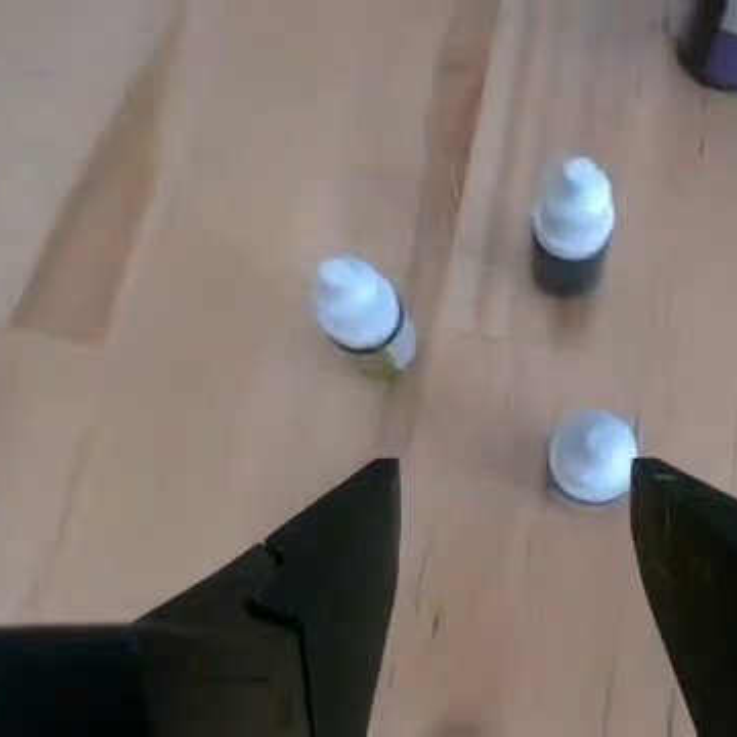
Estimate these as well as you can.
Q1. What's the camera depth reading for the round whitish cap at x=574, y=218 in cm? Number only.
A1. 13.9

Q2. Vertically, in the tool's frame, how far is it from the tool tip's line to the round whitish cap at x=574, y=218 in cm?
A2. 3.7 up

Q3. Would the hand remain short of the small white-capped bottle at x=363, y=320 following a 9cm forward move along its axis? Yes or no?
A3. no

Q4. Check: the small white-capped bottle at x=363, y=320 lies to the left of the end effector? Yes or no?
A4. yes

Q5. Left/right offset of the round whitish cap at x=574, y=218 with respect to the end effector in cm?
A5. 1.4 to the right

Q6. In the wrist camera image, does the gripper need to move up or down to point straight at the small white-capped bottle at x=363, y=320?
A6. up

